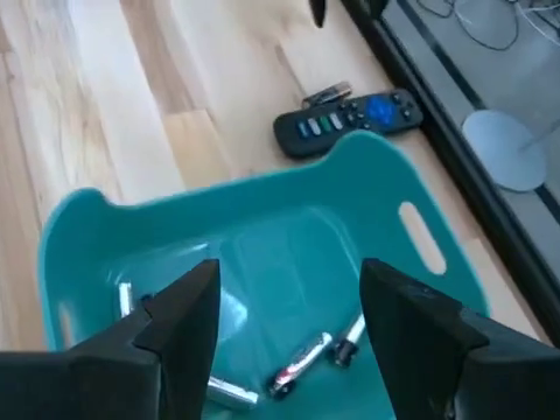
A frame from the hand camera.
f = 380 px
Of point (342,377) and point (70,62), which lies nearer to the camera? -> point (342,377)
Of point (128,245) and point (288,153), which lies nearer to the camera? -> point (128,245)
Of point (382,107) and point (282,305), which lies nearer to the camera? -> point (282,305)
Based on this photo, what's the distance between point (342,377) and point (128,245)? Answer in meters. Round it. -> 0.16
Point (518,32): more than 1 meter from the lens or not? -> Yes
From point (70,62), how far is point (382,107)? Answer in meters. Round it. -> 0.26
